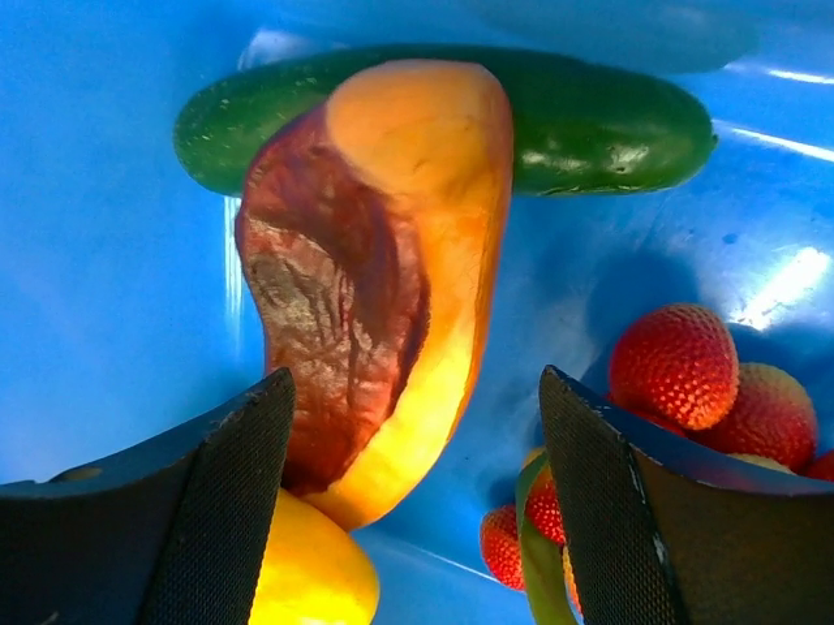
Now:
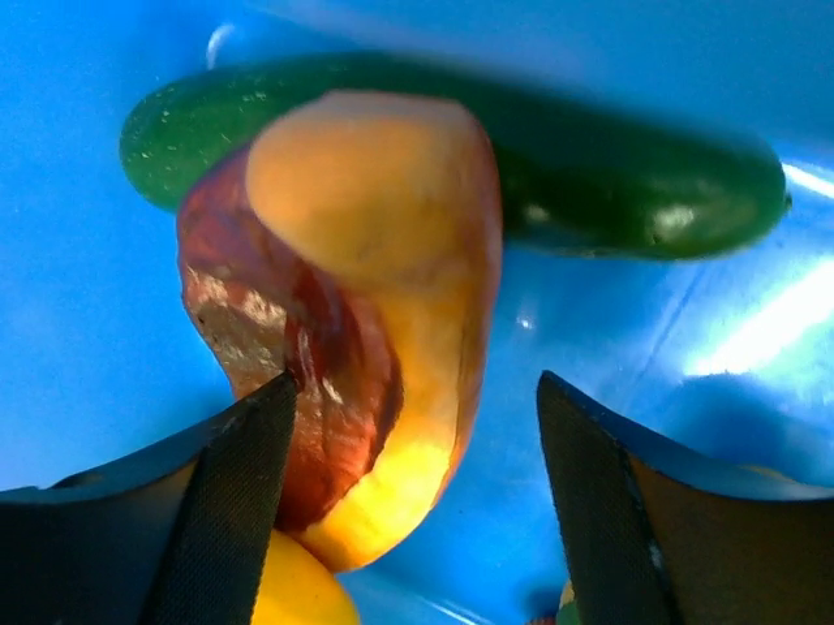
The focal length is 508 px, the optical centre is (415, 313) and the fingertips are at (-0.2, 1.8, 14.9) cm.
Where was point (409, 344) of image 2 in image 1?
[439, 264]
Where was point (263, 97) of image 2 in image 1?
[313, 80]
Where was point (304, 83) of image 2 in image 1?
[345, 68]
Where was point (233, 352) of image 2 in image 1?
[276, 304]
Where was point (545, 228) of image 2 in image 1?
[536, 171]
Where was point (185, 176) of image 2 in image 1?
[243, 151]
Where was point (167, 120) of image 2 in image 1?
[227, 106]
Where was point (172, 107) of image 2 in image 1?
[230, 96]
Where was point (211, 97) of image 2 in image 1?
[267, 84]
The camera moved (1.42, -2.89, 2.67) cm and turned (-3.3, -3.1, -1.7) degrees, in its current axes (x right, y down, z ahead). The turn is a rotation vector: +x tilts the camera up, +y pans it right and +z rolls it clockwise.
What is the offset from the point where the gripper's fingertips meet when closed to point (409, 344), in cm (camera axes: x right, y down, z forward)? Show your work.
Match in image 1: (439, 264)
Lens distortion: small
With the camera's turn undone = (439, 264) rotated by (3.3, 3.1, 1.7) degrees = (469, 235)
Shift in y = 235 - 344 = -109 px
Pixels from centre = 235 - 313 = -78 px
Depth = (focal length * move down - pixels from centre * move ahead) / shift = (508 * (-2.89) - (-78) * 2.67) / (-109) = (-1468.12 - (-208.26)) / (-109) = -1259.86 / (-109) = 11.6 cm
Right of the camera = (x - centre x) * depth / focal length = (409 - 415) * 11.6 / 508 = -0.1 cm
Down from the camera = (y - centre y) * depth / focal length = (344 - 313) * 11.6 / 508 = 0.7 cm
From the fingertips = (right, down, depth) - fingertips = (-0.1, 0.7, 11.6) - (-0.2, 1.8, 14.9) = (0.1, -1.1, -3.3) cm
If I closed now, would that point be between the fingertips? no
